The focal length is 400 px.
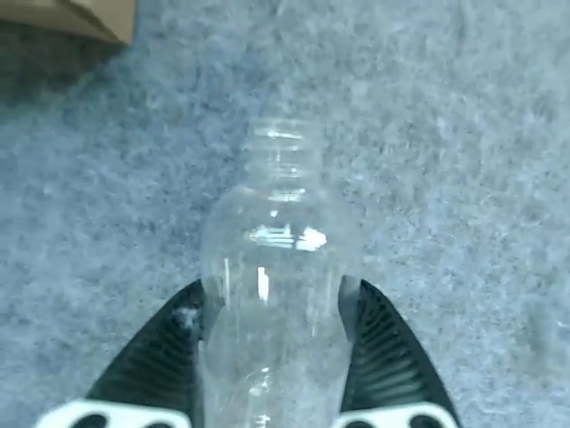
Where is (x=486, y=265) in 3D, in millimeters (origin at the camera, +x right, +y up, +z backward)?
(68, -18, -145)

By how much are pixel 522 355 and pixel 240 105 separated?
0.14 m

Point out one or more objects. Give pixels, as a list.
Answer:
- clear topless bottle [280,242]

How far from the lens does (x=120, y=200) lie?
0.423 feet

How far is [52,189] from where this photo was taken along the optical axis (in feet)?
0.41

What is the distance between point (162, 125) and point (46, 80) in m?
0.04

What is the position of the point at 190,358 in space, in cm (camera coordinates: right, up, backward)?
(-2.4, -3.3, -9.3)

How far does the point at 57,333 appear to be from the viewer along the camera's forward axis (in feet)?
0.45

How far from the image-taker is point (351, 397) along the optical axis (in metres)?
0.08

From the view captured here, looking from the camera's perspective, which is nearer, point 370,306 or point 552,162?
point 370,306

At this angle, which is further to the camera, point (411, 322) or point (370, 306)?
point (411, 322)

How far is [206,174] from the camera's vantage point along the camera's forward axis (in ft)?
0.42

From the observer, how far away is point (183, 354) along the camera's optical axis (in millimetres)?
93

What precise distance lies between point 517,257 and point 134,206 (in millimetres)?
134

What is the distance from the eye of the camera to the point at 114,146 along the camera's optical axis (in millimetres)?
126

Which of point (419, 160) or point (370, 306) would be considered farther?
point (419, 160)

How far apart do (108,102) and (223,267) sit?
6.2cm

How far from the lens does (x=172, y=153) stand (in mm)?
128
